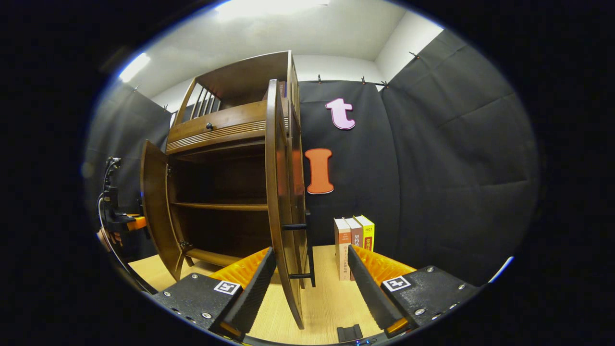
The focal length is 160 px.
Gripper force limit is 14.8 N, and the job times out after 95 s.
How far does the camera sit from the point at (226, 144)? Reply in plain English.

The distance from the camera to the point at (226, 144) is 34.2cm.

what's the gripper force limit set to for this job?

The gripper force limit is 14.8 N.

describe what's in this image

A wrist or gripper camera view of a dark wooden cabinet with its doors open, a few books standing on a light wooden surface, and black cloth walls with a pink and an orange letter on them.

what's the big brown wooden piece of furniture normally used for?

Storing things

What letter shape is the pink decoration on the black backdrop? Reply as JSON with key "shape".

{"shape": "lowercase t"}

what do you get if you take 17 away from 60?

It's 43

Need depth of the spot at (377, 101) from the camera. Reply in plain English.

From where the picture was taken, the spot at (377, 101) is about 74.4cm away.

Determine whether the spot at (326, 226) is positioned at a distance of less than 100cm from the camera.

yes

